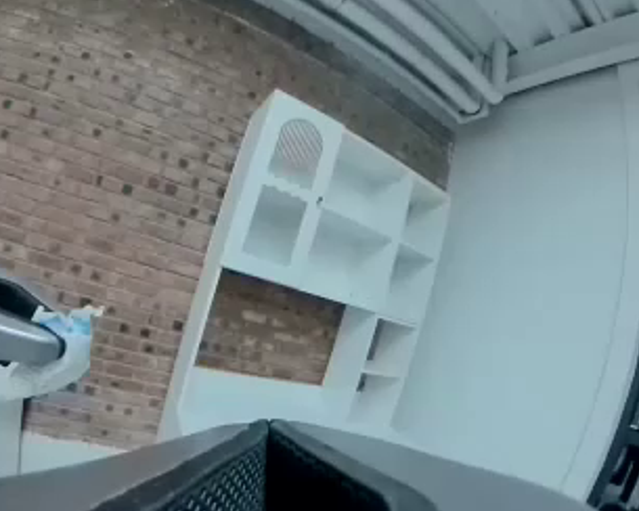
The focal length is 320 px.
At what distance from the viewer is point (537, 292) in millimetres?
1350

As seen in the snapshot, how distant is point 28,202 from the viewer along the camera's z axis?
2.947ft

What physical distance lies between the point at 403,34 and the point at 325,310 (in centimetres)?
146.7

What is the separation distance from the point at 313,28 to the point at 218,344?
163.3 centimetres

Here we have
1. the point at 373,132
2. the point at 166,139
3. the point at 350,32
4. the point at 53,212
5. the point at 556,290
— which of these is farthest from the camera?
the point at 373,132

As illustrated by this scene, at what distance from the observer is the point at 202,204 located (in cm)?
125.0

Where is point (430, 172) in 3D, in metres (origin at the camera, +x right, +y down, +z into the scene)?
(0.690, -0.510, 1.925)

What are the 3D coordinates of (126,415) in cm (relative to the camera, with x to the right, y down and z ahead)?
(-80.6, 68.5, 110.4)

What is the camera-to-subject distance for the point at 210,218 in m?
1.272

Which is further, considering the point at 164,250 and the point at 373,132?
the point at 373,132

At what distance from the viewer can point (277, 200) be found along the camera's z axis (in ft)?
3.681

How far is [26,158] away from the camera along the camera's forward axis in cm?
88.3

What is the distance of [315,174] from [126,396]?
118.5cm

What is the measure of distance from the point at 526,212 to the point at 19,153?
2.267 meters

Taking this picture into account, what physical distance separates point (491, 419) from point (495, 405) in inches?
2.81

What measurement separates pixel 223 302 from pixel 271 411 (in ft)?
1.642

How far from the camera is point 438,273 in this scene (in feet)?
6.073

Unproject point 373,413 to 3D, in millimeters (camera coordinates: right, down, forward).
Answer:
(285, 781, 1481)

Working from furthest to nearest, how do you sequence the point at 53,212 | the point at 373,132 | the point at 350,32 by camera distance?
1. the point at 373,132
2. the point at 350,32
3. the point at 53,212

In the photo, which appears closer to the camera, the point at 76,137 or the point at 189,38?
the point at 76,137

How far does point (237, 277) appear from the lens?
4.409 feet

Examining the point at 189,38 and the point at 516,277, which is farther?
the point at 516,277

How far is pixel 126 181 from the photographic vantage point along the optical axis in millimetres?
1091
